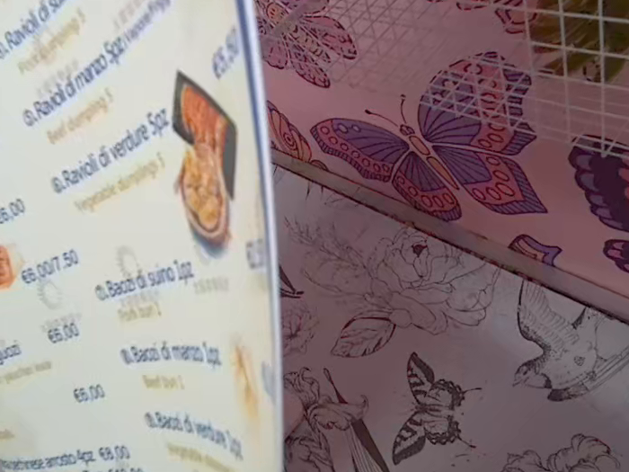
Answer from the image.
Could you check which is nearer to the camera, the spot at (8, 384) or the spot at (137, 84)? Answer in a sentence.
Looking at the spot at (8, 384) and the spot at (137, 84), what sits nearer the lens is the spot at (137, 84).
what depth is the spot at (240, 365) at
In centimeters, please. Answer in a sentence.
The depth of the spot at (240, 365) is 11.1 cm.
Say the depth of the spot at (64, 75). In centimeters, please. Answer in a sentence.
From the lens, the spot at (64, 75) is about 11.9 cm away.
